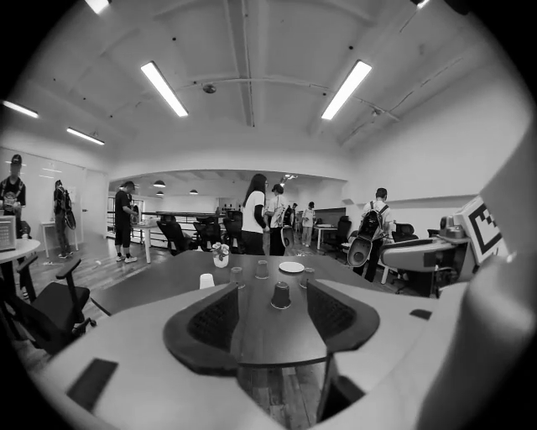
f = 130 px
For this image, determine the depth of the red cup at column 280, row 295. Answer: Approx. 1.3 feet.
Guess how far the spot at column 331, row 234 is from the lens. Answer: Approx. 12.2 feet.
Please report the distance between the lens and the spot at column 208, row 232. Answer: Approx. 6.9 feet.
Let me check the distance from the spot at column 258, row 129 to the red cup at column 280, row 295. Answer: Approx. 11.6 feet.
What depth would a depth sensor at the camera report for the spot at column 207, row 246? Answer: Approx. 7.1 feet.
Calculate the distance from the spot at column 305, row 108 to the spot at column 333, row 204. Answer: Approx. 9.5 feet.
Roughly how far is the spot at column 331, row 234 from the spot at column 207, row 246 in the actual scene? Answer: Approx. 11.3 feet.
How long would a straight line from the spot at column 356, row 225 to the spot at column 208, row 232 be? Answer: Approx. 11.1 feet.
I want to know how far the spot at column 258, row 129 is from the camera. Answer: Approx. 9.4 feet.
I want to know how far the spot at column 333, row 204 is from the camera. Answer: Approx. 12.8 feet.
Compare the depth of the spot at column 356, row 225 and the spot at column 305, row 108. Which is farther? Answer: The spot at column 356, row 225.
